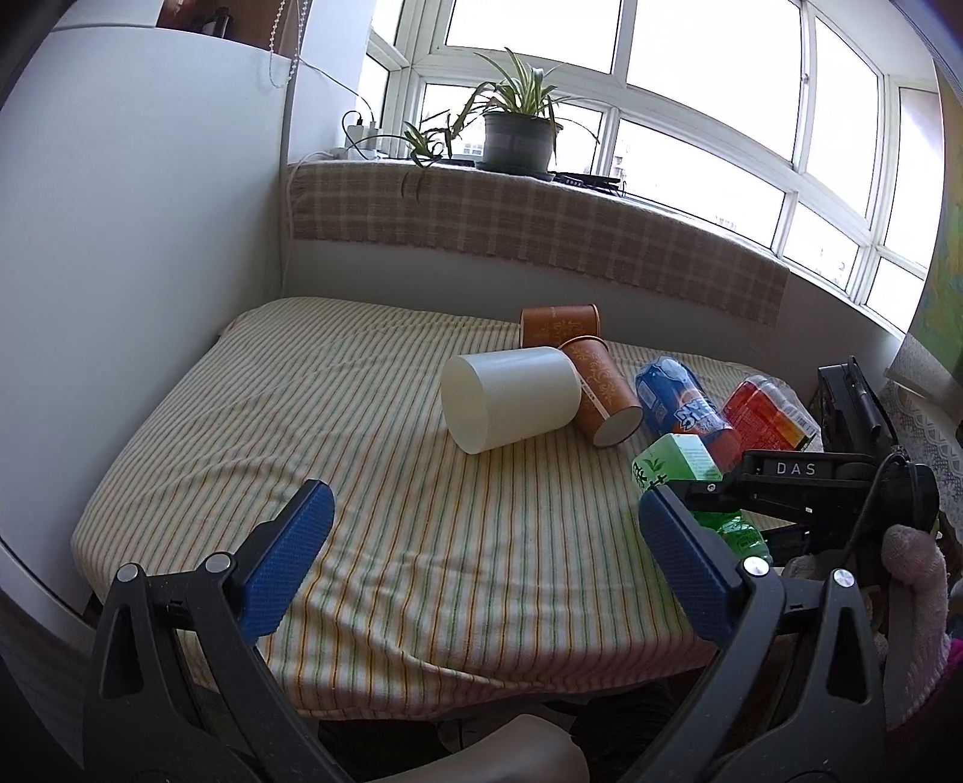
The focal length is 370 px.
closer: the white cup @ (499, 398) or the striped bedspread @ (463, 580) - The striped bedspread
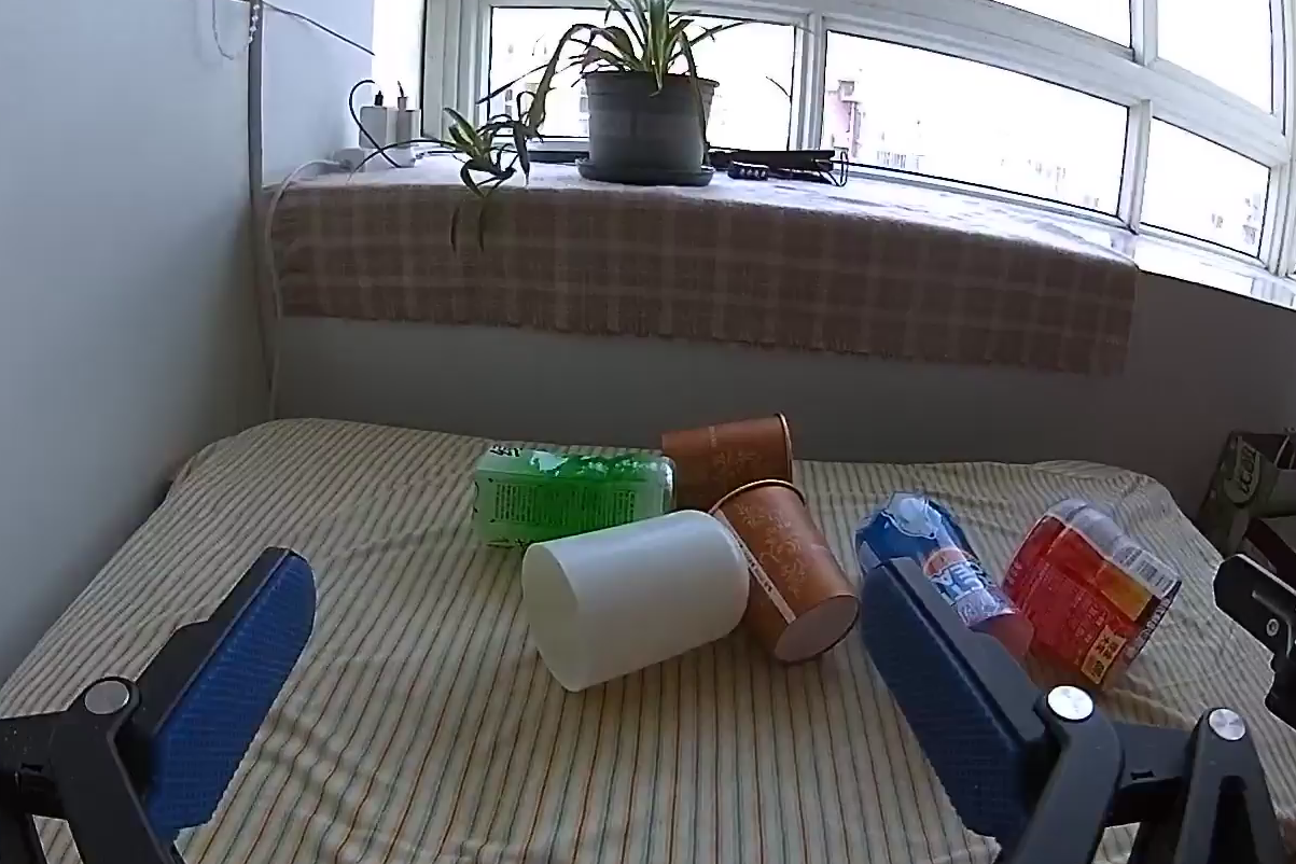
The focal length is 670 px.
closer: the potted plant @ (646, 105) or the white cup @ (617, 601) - The white cup
